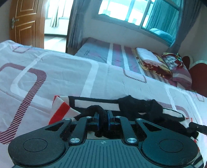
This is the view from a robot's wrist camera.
lens-to-spot at (81, 17) distance: 1.23 m
range the spot at (149, 31) to the patterned bedsheet @ (64, 72): 1.82 m
camera-to-spot at (149, 31) distance: 1.42 m
camera depth of the patterned bedsheet @ (64, 72): 0.29 m
the spot at (70, 49) distance from viewpoint: 1.59 m
the spot at (58, 34) / the spot at (81, 17) distance: 2.03 m
the spot at (118, 58) camera depth: 1.15 m
